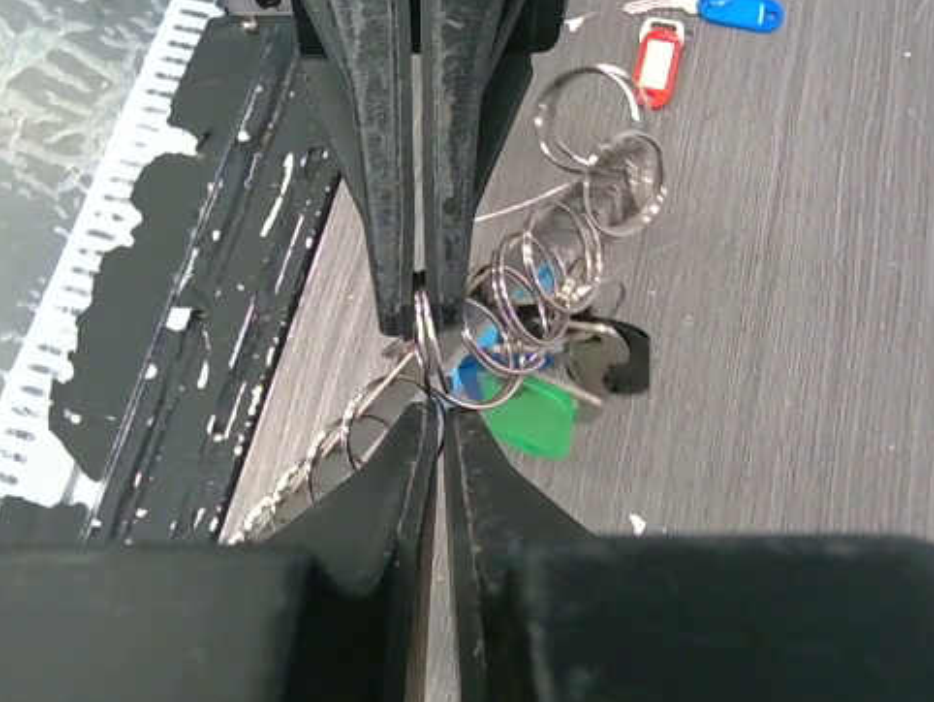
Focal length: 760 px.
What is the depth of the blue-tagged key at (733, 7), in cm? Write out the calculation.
Actual size ≈ 4.8 cm
Opposite edges: (700, 1), (782, 17)
Apparent size = √((782 - 700)² + (17 - 1)²) = 84 px
Distance = focal length × actual size / apparent size = 760 × 4.8 / 84 = 43.4 cm
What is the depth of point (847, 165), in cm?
40.9
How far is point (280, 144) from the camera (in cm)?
41.8
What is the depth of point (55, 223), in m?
0.406
